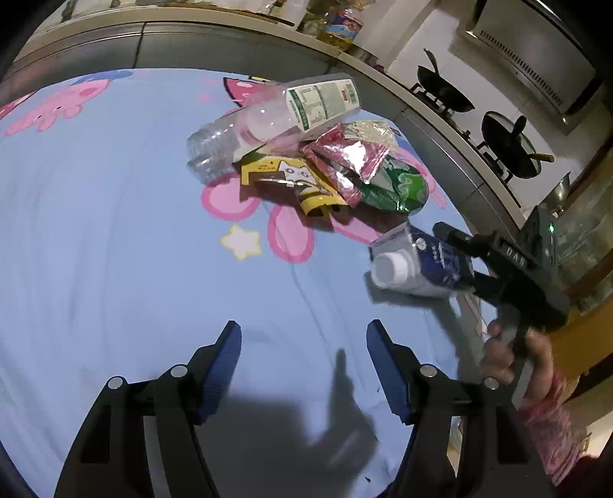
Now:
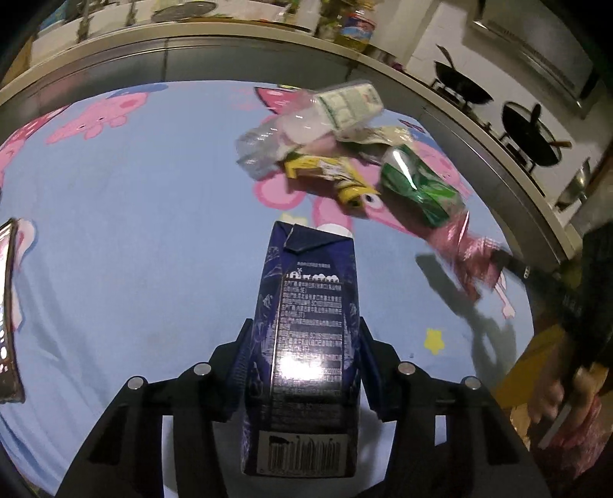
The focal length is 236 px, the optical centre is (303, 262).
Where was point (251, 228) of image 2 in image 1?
[193, 245]
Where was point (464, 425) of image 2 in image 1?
on the gripper
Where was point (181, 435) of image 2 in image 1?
on the gripper
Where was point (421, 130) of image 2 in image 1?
[397, 132]
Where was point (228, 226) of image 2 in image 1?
[168, 242]
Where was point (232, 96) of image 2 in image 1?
[197, 86]
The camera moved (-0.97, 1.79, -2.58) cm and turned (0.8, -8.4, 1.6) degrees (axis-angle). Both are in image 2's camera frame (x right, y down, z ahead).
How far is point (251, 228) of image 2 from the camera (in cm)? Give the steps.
In image 1: (193, 245)
Lens distortion: too large to triangulate
Estimated depth ≈ 17.1 cm
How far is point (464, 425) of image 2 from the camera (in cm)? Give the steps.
In image 1: it moves with the camera, so can't triangulate
Estimated depth ≈ 4.8 cm
